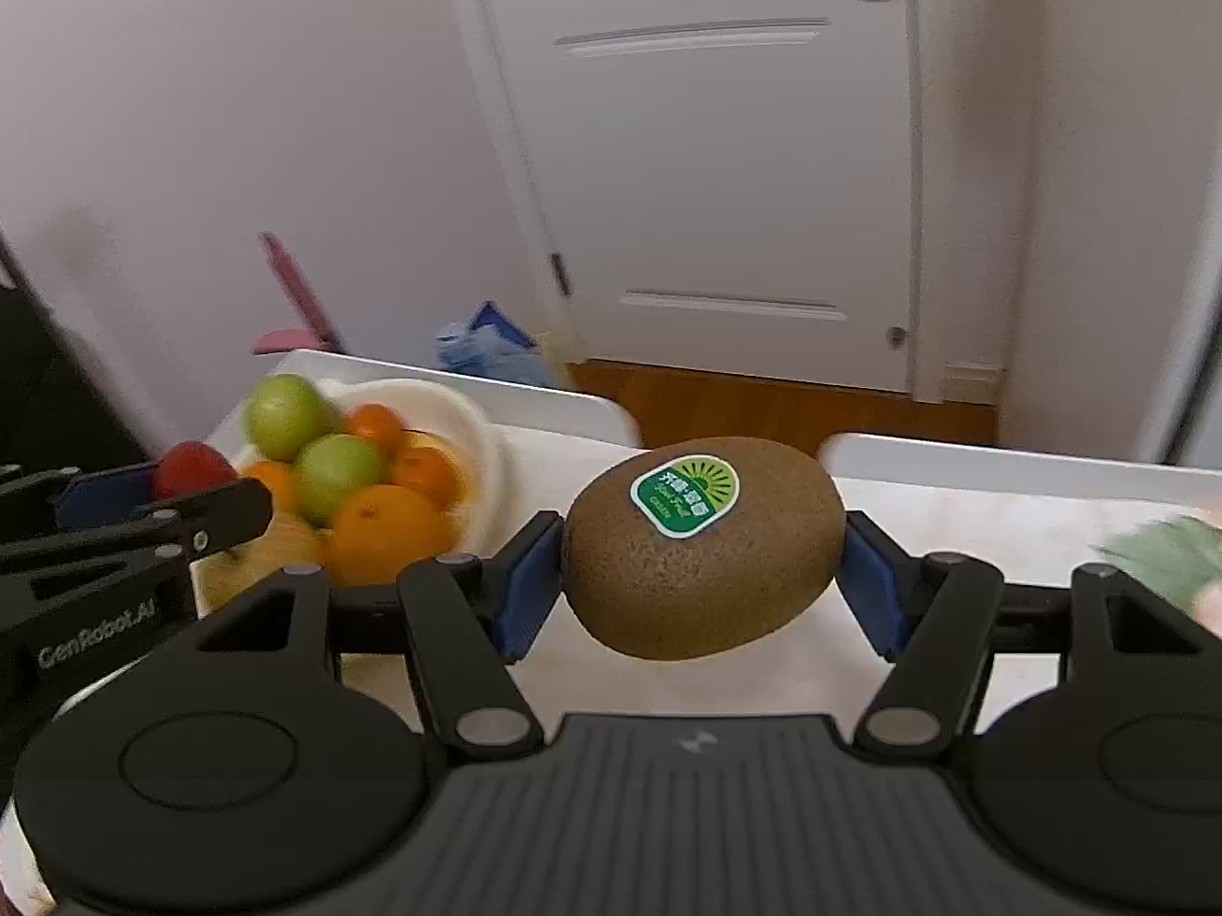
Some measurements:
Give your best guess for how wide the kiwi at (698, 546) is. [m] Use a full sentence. The width of the kiwi at (698, 546) is 0.054 metres.
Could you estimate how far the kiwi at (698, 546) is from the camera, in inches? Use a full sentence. From where the picture was taken, the kiwi at (698, 546) is about 4.6 inches away.
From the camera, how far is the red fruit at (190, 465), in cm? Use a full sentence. The distance between the lens and the red fruit at (190, 465) is 16.9 centimetres.
